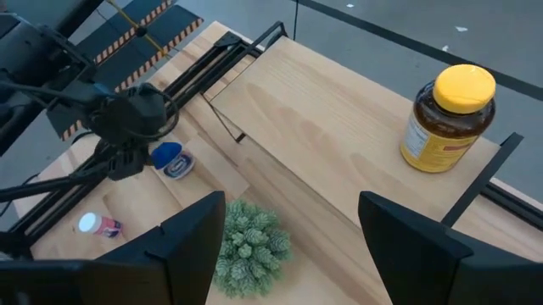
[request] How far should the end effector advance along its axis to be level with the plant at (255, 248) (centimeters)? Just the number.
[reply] 22.6
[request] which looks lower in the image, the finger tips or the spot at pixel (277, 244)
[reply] the spot at pixel (277, 244)
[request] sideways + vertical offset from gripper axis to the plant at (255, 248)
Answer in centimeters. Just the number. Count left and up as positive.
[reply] 3.0, -20.9
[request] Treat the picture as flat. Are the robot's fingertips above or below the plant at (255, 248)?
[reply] above
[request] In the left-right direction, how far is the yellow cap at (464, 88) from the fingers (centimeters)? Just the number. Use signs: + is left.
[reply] -17.0
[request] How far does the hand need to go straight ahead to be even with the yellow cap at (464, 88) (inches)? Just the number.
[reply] 6.4
